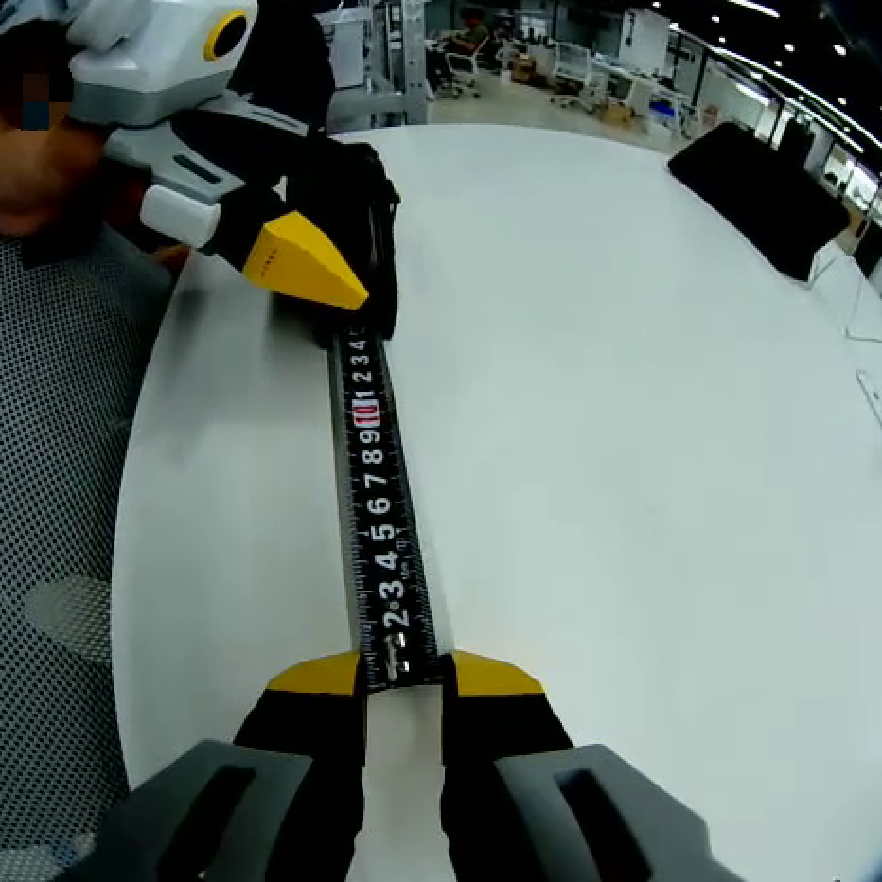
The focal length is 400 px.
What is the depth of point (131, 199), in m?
0.122
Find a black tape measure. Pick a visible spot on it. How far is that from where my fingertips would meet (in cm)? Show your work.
Where the fingertips would meet: at (416, 634), depth: about 12.5 cm
Black tape measure: at (383, 551), depth: about 12.2 cm
Forward = object depth - fingertip depth = 12.2 - 12.5 = -0.3 cm
Right of the fingertips: about -1.1 cm
Down from the fingertips: about -3.1 cm
Total distance = sqrt(forward^2 + right^2 + down^2) = sqrt((-0.3)^2 + (-1.1)^2 + (-3.1)^2) = 3.3 cm
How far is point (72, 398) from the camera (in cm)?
17.3
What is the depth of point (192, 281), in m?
0.237
